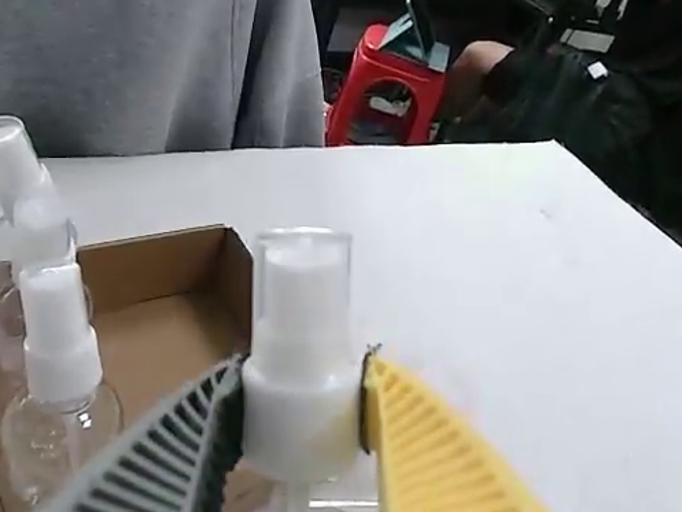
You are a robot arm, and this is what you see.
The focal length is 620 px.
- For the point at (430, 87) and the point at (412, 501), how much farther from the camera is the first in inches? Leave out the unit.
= 64.2
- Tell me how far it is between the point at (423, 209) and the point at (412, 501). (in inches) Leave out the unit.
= 19.3
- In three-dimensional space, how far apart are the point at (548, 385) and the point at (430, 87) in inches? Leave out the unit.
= 55.3
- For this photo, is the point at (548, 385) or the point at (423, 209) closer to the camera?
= point at (548, 385)
